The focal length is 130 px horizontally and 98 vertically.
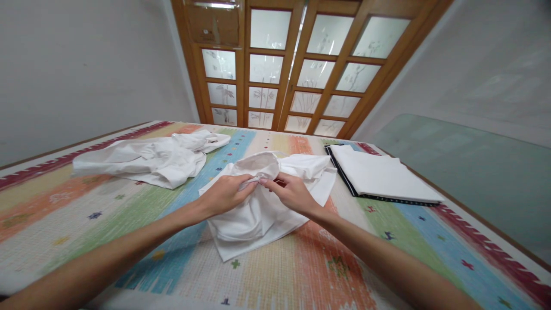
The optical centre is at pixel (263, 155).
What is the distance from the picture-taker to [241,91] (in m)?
1.887

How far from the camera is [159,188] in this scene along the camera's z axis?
388mm

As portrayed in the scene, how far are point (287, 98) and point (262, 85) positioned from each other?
417 millimetres

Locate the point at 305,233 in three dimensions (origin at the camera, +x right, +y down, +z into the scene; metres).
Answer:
(0.097, 0.240, 0.312)

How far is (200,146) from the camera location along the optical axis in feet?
1.709

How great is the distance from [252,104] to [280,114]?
0.474m

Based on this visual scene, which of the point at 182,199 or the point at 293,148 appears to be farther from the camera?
the point at 293,148

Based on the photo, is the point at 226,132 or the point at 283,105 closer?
the point at 226,132

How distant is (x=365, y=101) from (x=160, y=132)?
234.0 cm

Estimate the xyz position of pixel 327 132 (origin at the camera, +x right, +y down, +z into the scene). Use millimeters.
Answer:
(1075, -525, 2254)

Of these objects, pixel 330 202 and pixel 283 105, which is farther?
pixel 283 105

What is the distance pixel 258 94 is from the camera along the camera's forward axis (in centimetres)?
195.2

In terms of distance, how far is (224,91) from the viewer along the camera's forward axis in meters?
1.935

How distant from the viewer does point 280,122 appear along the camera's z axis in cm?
217.9

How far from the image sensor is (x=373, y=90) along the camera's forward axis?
1658 mm

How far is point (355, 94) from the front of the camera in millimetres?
1789

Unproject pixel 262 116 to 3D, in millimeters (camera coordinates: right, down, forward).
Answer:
(-22, -859, 2220)

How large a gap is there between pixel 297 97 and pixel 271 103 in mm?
387

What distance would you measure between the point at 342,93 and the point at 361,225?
216.7cm

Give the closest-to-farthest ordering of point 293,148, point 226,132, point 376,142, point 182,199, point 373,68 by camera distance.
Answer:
1. point 182,199
2. point 293,148
3. point 226,132
4. point 373,68
5. point 376,142

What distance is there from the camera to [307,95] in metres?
1.886

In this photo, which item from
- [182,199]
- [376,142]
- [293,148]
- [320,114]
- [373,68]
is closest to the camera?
[182,199]

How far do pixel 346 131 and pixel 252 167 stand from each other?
7.487 ft
